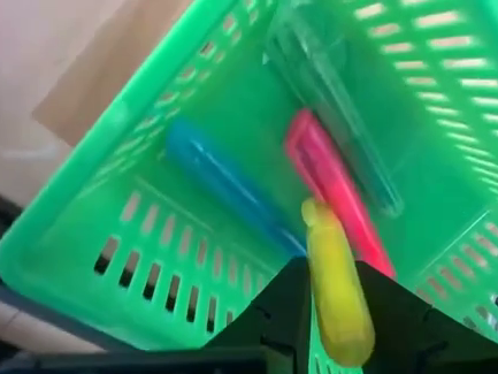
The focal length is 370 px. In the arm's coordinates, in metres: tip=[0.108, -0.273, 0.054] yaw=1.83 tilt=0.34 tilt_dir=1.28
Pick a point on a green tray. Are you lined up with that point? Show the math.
Green tray: pixel (481, 127)
Where the gripper would land: (297, 211)
Gap right in the image ≈ 0.052 m
Gap up in the image ≈ 0.036 m
Image right, in the arm's axes = (cos(yaw), sin(yaw)) = (cos(1.83), sin(1.83)) = (-0.256, 0.967)
Image up, in the arm's axes = (-sin(yaw), cos(yaw)) = (-0.967, -0.256)
Move = gap right * image right + gap up * image up = 0.052 * (-0.256, 0.967) + 0.036 * (-0.967, -0.256) = (-0.048, 0.041) m
New position = tip + move = (0.108, -0.273) + (-0.048, 0.041) = (0.060, -0.232) m
Length of the move = sqrt((-0.048)^2 + 0.041^2) = 0.063 m
Lined up (within 0.02 m)? 0.063 >= 0.02, so no
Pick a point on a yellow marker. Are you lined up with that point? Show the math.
Yellow marker: pixel (338, 282)
Where the gripper would land: (297, 211)
Gap right in the image ≈ -0.006 m (measured in the arm's xy plane; from this camera angle, the point appears right of the landing spot)
Gap up in the image ≈ 0.013 m (measured in the arm's xy plane; from this camera angle, the point appears below the landing spot)
Image right, in the arm's axes = (cos(yaw), sin(yaw)) = (cos(1.83), sin(1.83)) = (-0.256, 0.967)
Image up, in the arm's axes = (-sin(yaw), cos(yaw)) = (-0.967, -0.256)
Move = gap right * image right + gap up * image up = -0.006 * (-0.256, 0.967) + 0.013 * (-0.967, -0.256) = (-0.011, -0.009) m
New position = tip + move = (0.108, -0.273) + (-0.011, -0.009) = (0.097, -0.282) m
Length of the move = sqrt((-0.011)^2 + (-0.009)^2) = 0.014 m
Lined up (within 0.02 m)? 0.014 < 0.02, so yes
